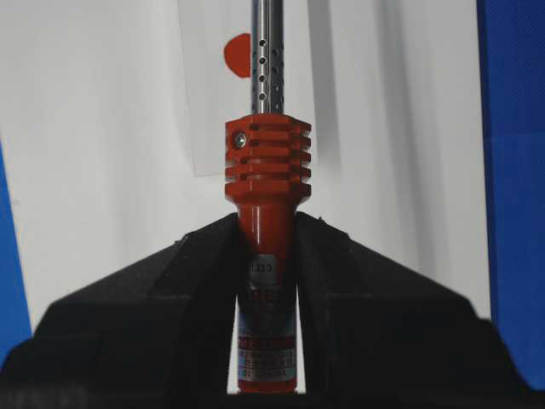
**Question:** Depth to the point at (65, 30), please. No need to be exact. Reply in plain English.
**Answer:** Roughly 245 mm.

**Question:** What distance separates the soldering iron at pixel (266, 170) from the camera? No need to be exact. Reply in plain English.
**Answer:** It's roughly 144 mm from the lens.

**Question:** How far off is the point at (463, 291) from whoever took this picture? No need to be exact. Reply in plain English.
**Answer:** Depth: 268 mm.

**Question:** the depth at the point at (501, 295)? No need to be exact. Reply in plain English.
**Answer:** The point at (501, 295) sits about 273 mm away.

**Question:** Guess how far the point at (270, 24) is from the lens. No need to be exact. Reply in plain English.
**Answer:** 155 mm.

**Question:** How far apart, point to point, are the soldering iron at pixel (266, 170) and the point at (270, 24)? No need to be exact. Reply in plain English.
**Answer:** Roughly 43 mm in a straight line.

